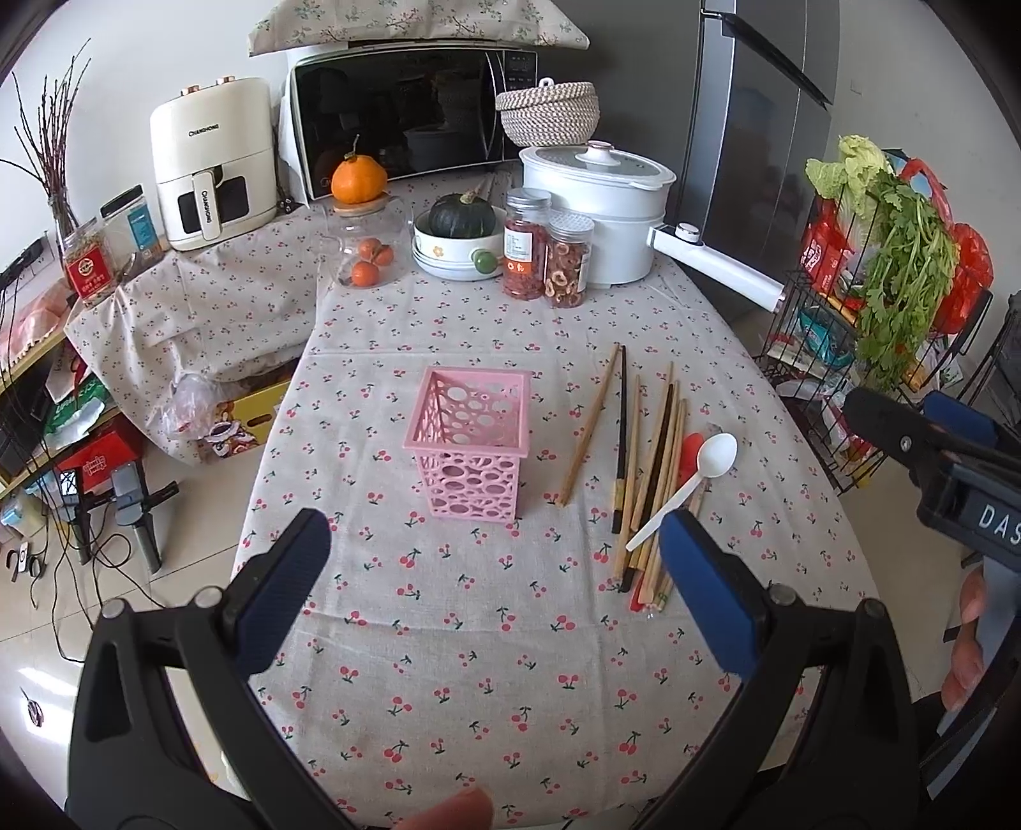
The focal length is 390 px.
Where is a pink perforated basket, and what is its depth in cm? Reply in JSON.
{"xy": [469, 419], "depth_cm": 31.6}
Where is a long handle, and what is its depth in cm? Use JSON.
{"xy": [686, 491], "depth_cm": 30.0}
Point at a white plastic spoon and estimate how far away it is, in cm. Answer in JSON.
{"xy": [718, 453], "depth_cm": 32.6}
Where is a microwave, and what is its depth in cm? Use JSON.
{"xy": [416, 105], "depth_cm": 51.2}
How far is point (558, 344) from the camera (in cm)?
46.2
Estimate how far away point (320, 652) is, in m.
0.220
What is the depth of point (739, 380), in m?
0.422
